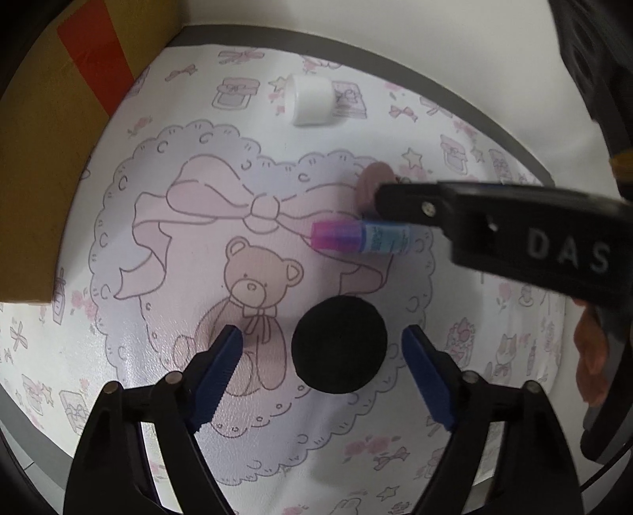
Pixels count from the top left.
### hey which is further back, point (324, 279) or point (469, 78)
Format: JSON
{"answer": "point (469, 78)"}

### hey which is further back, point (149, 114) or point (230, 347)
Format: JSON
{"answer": "point (149, 114)"}

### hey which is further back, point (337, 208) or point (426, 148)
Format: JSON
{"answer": "point (426, 148)"}

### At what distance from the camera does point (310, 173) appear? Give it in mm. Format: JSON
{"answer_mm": 145}

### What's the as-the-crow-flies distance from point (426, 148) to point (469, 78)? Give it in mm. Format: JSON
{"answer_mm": 135}

